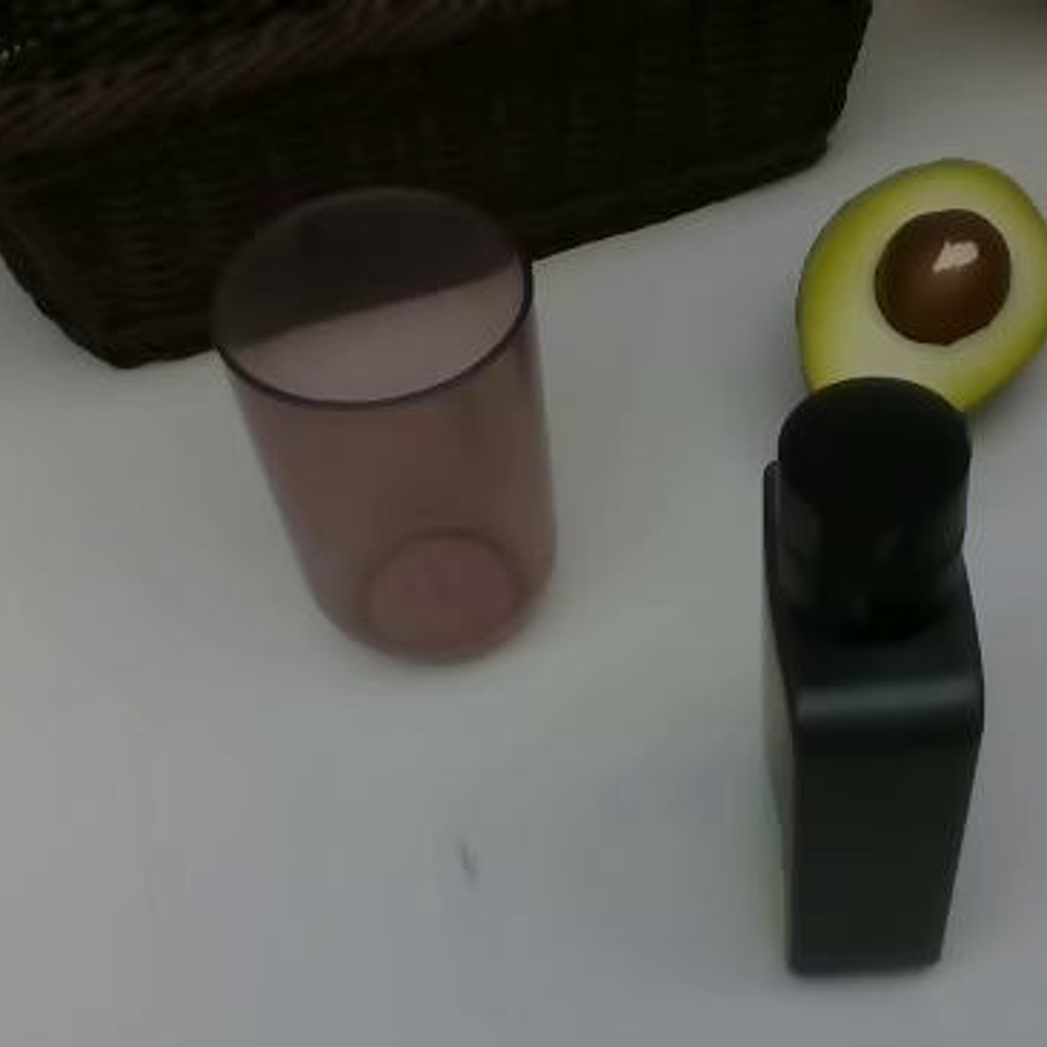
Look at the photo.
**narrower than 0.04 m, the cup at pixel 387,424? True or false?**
false

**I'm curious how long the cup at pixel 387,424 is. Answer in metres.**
Around 0.111 m long.

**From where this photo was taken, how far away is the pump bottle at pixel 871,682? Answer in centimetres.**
Around 29.4 cm.

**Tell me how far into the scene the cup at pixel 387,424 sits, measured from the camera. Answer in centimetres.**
34.7 cm or so.

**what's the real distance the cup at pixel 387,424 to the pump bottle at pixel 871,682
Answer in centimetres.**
Roughly 11.6 cm in a straight line.

